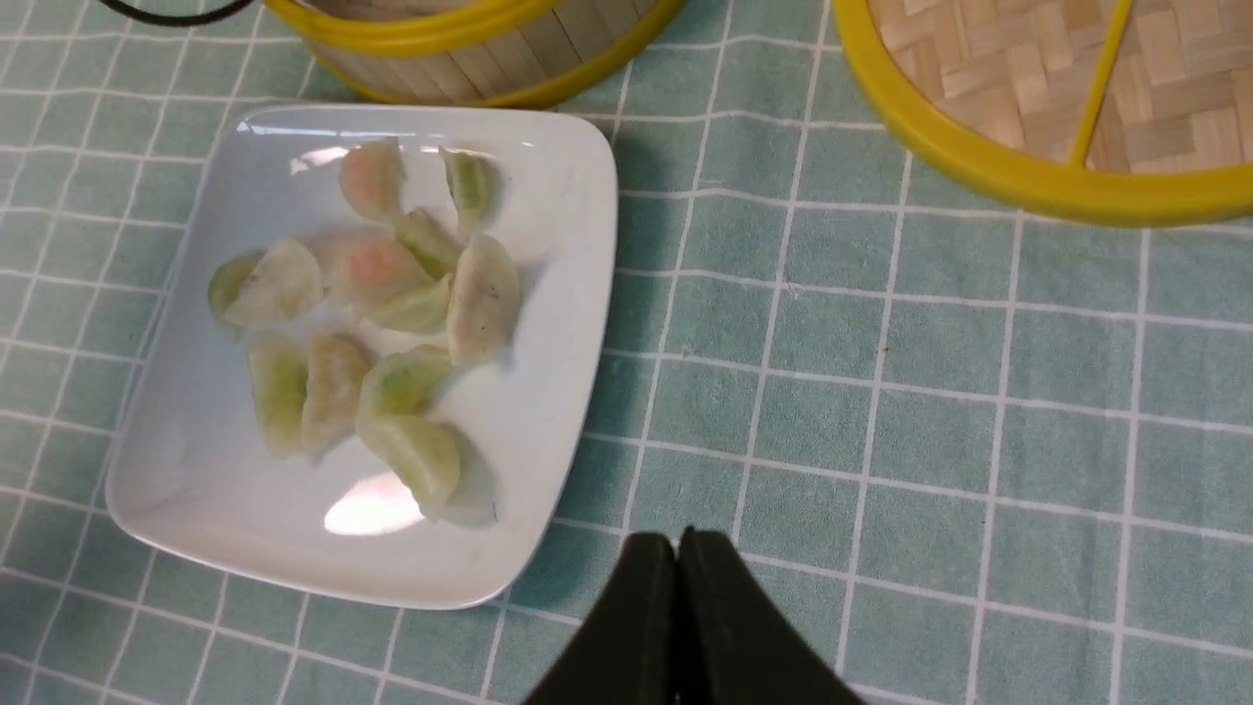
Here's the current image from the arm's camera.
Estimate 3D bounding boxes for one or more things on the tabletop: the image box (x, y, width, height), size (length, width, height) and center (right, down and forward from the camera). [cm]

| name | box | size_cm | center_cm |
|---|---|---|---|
| white square plate | [106, 106, 511, 503] | [24.1, 24.0, 2.1] | [-12.6, -0.8, 43.7] |

